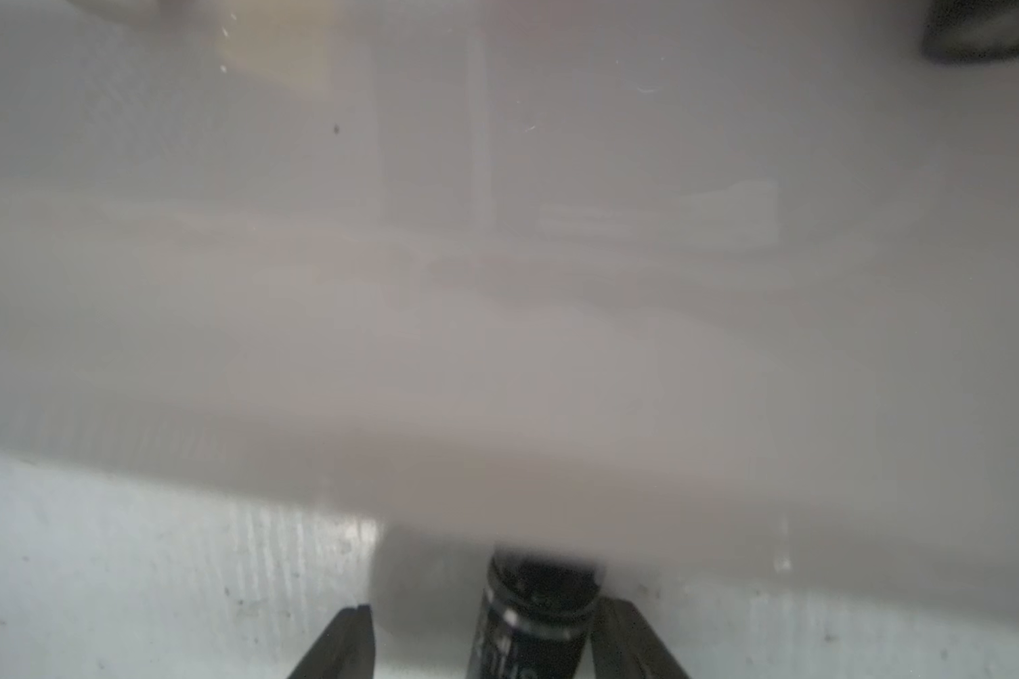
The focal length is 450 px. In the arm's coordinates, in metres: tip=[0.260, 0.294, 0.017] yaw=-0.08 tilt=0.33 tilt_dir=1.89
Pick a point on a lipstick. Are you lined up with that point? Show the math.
Lipstick: at (524, 670)
Where the gripper would land: (477, 624)
Error right in the picture: about 0.009 m
Error up in the picture: about -0.001 m
Picture right, in the arm's axes = (cos(yaw), sin(yaw)) = (cos(-0.08), sin(-0.08)) = (0.997, -0.080)
Picture up, in the arm's axes = (-sin(yaw), cos(yaw)) = (0.080, 0.997)
Move = error right * picture right + error up * picture up = 0.009 * (0.997, -0.080) + (-0.001) * (0.080, 0.997) = (0.009, -0.002) m
New position = tip + move = (0.260, 0.294) + (0.009, -0.002) = (0.269, 0.292) m
Length of the move = sqrt(0.009^2 + (-0.002)^2) = 0.009 m
Lined up (within 0.02 m)? 0.009 < 0.02, so yes
